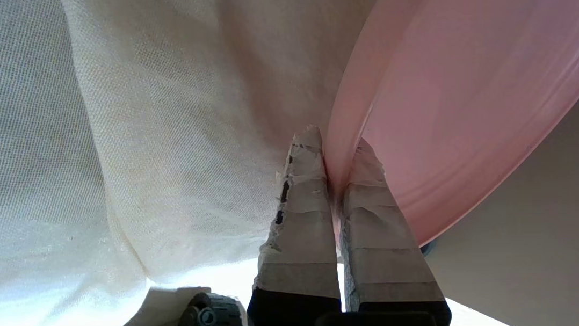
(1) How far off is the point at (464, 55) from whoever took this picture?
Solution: 17.1 cm
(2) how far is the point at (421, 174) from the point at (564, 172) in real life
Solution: 12.9 cm
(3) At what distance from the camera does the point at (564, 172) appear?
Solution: 24.2 cm
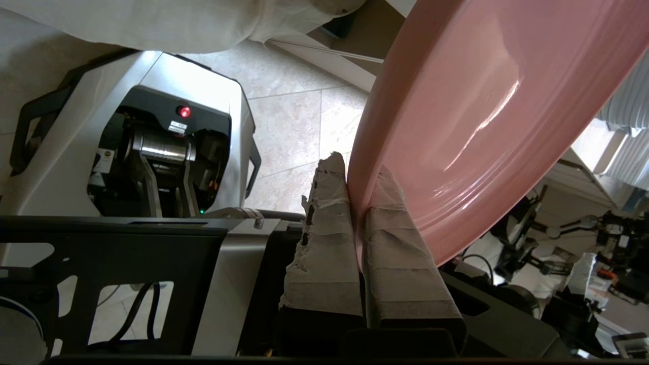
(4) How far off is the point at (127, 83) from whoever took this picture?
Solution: 74.3 cm
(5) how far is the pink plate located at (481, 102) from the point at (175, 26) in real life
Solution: 66.5 cm
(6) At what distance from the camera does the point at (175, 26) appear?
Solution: 64.6 cm
